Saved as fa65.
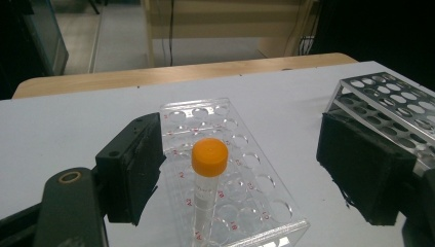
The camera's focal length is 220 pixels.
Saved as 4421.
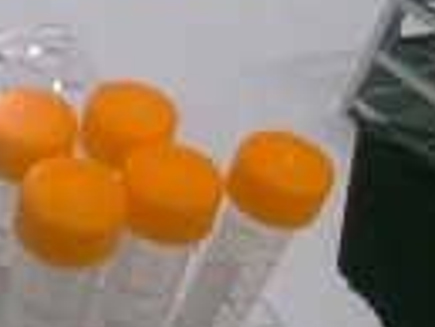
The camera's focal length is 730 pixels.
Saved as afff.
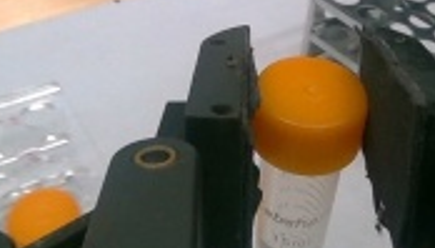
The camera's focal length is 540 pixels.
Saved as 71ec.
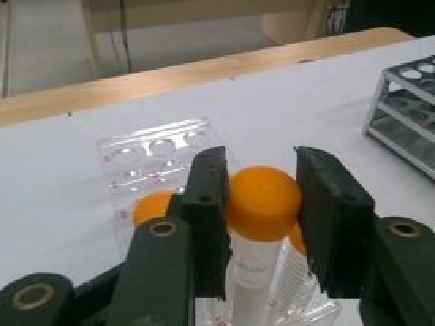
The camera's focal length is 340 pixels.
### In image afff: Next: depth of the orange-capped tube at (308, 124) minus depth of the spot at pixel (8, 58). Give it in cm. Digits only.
-30.8

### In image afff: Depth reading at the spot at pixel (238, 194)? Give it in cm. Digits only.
8.2

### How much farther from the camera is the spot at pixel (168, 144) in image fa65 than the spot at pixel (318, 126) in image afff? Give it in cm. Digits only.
10.0

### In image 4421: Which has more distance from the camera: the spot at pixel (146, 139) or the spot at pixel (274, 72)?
spot at pixel (274, 72)

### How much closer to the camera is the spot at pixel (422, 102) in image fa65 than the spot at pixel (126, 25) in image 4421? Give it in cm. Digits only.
15.9

